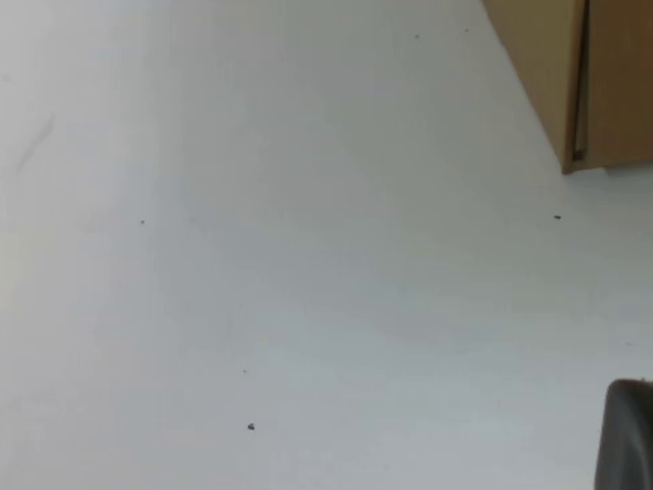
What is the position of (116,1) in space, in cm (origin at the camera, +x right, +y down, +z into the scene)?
(-16.9, -19.6, 67.1)

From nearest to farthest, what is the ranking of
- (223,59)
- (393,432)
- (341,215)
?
(393,432) < (341,215) < (223,59)

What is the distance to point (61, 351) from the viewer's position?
346mm

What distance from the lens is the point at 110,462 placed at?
29.4cm

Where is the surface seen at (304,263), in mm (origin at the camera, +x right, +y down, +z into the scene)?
(-10, 8, 365)

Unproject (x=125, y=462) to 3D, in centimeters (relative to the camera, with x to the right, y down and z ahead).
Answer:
(-7.2, 7.8, 29.3)

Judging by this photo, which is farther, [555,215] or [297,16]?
[297,16]

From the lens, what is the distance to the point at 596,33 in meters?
0.324

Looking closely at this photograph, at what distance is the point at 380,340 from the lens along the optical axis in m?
0.319

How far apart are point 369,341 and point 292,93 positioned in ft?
0.737

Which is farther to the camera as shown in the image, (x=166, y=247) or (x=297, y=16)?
(x=297, y=16)

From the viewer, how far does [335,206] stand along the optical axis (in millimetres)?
396

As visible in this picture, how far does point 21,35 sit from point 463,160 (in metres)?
0.402

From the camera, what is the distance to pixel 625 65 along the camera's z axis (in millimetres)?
334

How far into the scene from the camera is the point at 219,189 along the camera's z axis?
426mm

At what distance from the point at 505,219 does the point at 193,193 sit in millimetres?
164

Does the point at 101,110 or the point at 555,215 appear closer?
the point at 555,215

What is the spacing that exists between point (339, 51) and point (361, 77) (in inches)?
1.74

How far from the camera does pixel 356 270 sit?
35.5 centimetres

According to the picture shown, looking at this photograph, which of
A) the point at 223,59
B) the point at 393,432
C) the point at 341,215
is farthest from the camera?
the point at 223,59

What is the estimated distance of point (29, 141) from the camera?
1.651 feet

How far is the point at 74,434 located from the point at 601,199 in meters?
0.245

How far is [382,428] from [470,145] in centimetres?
18.7
